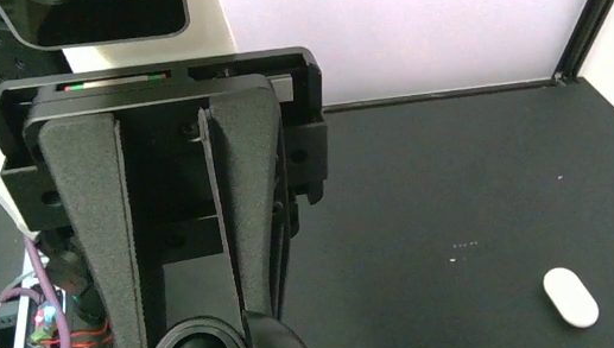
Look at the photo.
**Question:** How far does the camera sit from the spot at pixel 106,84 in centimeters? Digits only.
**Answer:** 15.5

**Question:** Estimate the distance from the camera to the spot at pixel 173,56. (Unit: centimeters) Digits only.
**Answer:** 16.3

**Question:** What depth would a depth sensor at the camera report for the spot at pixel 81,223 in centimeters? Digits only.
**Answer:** 13.5

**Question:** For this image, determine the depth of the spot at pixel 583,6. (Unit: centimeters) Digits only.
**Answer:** 81.8

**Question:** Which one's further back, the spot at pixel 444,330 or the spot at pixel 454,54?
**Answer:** spot at pixel 454,54

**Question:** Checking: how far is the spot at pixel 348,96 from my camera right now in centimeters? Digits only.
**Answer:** 82.7

